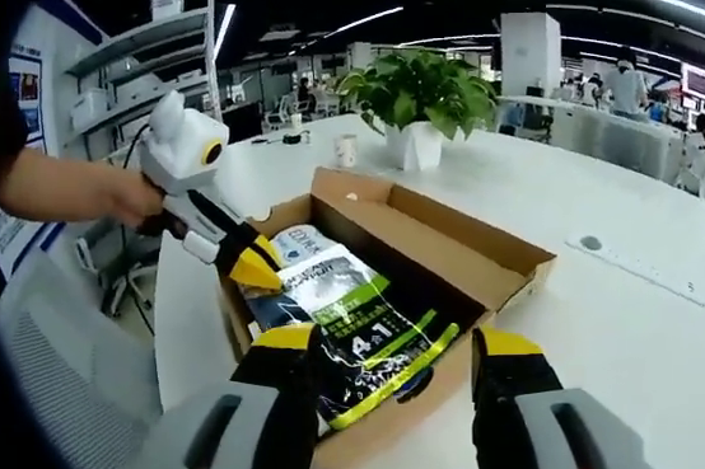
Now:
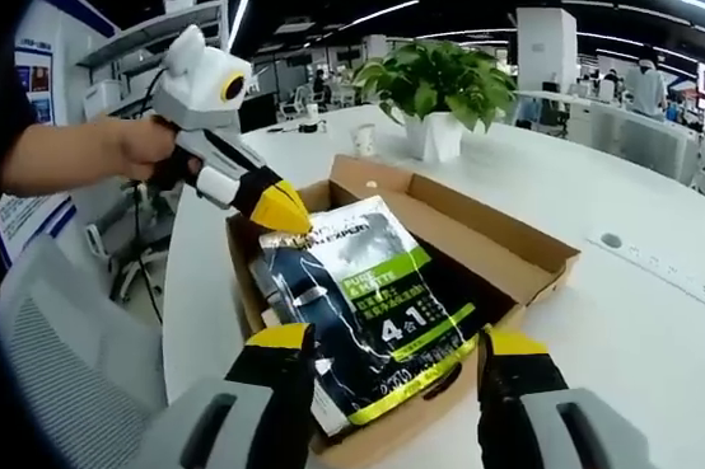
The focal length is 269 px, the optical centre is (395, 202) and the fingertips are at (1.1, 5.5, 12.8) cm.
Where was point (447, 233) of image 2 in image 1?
[422, 243]
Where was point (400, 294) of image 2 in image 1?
[365, 315]
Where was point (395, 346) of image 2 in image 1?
[365, 356]
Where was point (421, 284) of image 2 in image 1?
[384, 304]
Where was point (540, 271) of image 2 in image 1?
[514, 276]
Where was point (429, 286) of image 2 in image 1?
[392, 305]
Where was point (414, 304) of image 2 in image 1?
[379, 321]
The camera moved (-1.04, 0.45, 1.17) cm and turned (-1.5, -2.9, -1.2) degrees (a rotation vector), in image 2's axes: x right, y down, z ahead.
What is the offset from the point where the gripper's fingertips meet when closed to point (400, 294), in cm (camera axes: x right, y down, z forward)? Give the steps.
Match in image 1: (365, 315)
Lens distortion: too large to triangulate
Depth ≈ 17.9 cm
Right of the camera ≈ 0.3 cm
Down from the camera ≈ 6.4 cm
From the fingertips = (right, down, depth) - fingertips = (0.3, 6.4, 17.9) - (1.1, 5.5, 12.8) = (-0.8, 0.9, 5.1) cm
Between the fingers? no
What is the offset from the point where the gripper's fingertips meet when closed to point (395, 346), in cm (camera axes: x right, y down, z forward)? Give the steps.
Match in image 1: (365, 356)
Lens distortion: too large to triangulate
Depth ≈ 14.9 cm
Right of the camera ≈ 0.0 cm
Down from the camera ≈ 8.9 cm
From the fingertips = (right, down, depth) - fingertips = (0.0, 8.9, 14.9) - (1.1, 5.5, 12.8) = (-1.1, 3.4, 2.1) cm
Between the fingers? no
